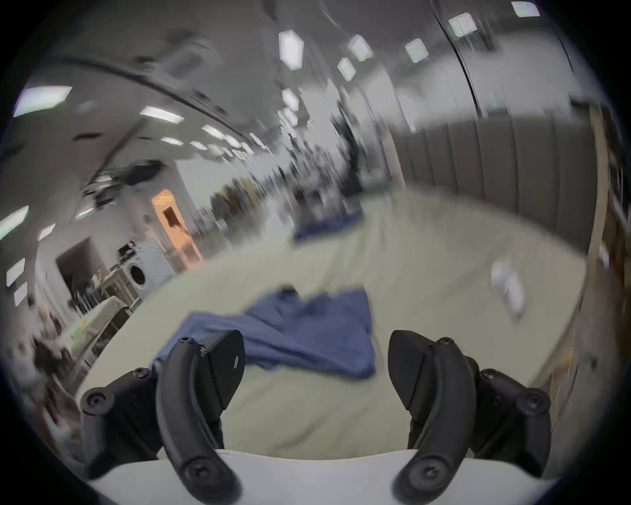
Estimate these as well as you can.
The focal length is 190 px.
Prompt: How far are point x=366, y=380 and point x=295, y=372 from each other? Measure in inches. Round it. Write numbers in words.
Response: six inches

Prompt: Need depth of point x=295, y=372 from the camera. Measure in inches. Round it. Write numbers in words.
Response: thirteen inches

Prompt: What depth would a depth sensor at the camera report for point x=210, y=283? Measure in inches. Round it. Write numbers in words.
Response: thirty-seven inches

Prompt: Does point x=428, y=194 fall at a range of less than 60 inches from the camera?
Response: yep

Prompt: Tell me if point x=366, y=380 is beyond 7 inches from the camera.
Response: yep

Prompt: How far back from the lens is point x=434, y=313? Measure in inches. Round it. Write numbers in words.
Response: fourteen inches

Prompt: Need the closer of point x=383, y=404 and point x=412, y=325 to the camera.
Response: point x=383, y=404

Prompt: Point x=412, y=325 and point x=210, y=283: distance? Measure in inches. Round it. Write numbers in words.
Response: thirty-nine inches

